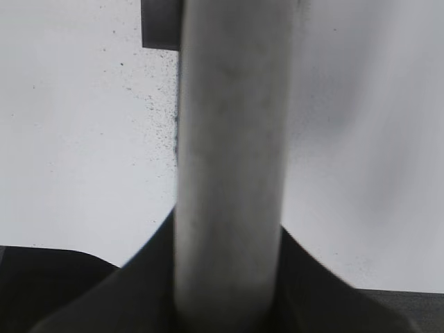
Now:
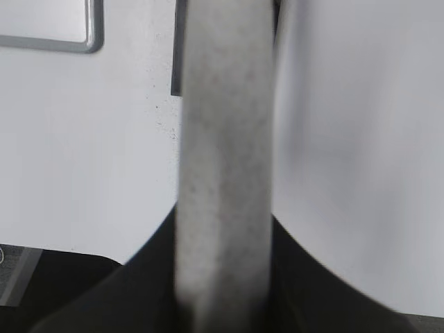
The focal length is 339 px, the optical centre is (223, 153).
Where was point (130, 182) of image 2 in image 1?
[96, 166]
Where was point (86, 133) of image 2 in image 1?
[22, 104]
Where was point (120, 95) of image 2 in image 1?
[63, 46]
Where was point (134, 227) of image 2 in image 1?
[108, 219]
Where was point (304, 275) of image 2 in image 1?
on the gripper
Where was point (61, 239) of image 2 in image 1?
[16, 235]
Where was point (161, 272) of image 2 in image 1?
on the gripper
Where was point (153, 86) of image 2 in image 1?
[113, 32]
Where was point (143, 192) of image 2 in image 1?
[115, 179]
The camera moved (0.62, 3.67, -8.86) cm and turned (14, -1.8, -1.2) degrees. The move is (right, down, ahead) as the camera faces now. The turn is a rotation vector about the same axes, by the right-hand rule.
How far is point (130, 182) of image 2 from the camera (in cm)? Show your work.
Match in image 1: (96, 166)
Lens distortion: small
With the camera's turn undone = (96, 166) rotated by (-14, 1.8, 1.2) degrees = (102, 248)
Disparity in y = 248 - 182 = 66 px
Pixels from centre = 248 - 153 = 95 px
Depth = (focal length × move down - pixels from centre × move ahead) / disparity = (339 × 3.67 - 95 × (-8.86)) / 66 = (1244.13 - (-841.7)) / 66 = 2085.83 / 66 = 31.6 cm
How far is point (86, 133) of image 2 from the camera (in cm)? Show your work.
Match in image 1: (22, 104)
Lens distortion: small
With the camera's turn undone = (22, 104) rotated by (-14, 1.8, 1.2) degrees = (38, 183)
Disparity in y = 183 - 133 = 50 px
Pixels from centre = 183 - 153 = 30 px
Depth = (focal length × move down - pixels from centre × move ahead) / disparity = (339 × 3.67 - 30 × (-8.86)) / 50 = (1244.13 - (-265.8)) / 50 = 1509.93 / 50 = 30.2 cm
